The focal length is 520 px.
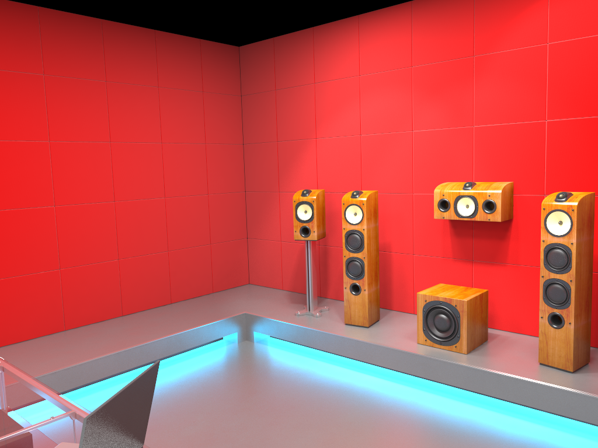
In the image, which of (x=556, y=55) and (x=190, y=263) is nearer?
(x=556, y=55)

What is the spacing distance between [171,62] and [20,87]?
138cm

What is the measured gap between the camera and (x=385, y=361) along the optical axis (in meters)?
3.57

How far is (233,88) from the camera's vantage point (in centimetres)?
532

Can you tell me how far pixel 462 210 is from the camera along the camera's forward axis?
12.1 feet

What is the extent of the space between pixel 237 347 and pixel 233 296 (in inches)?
32.1

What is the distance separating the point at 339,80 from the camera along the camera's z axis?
4.55m

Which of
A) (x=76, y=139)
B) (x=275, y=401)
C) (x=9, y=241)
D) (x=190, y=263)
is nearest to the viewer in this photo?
(x=275, y=401)

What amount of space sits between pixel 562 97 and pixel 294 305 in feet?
8.81

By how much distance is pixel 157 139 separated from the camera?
4.68 metres

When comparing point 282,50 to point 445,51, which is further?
point 282,50

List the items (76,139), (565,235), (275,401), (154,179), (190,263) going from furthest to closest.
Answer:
1. (190,263)
2. (154,179)
3. (76,139)
4. (275,401)
5. (565,235)

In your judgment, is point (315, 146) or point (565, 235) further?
point (315, 146)

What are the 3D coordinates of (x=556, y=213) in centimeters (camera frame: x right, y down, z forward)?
(149, -6, 300)

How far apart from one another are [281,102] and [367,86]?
101 cm

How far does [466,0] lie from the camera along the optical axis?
147 inches

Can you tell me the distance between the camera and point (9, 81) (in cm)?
375

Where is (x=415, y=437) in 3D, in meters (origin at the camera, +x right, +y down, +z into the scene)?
(0.64, 1.17, 2.84)

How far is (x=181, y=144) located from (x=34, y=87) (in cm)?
136

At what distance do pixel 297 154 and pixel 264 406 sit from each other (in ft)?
8.18

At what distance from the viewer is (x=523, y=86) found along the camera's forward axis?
3.53m

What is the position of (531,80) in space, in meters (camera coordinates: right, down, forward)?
(1.57, -0.97, 3.50)

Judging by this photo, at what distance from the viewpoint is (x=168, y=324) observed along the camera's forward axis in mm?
4236
